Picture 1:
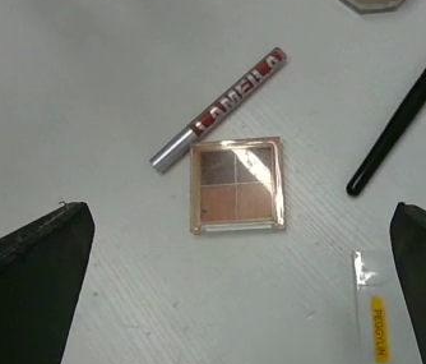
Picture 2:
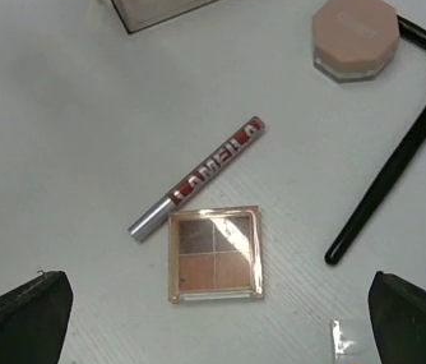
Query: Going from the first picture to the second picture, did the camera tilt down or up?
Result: up
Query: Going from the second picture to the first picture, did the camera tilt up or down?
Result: down
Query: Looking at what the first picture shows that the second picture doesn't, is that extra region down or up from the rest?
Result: down
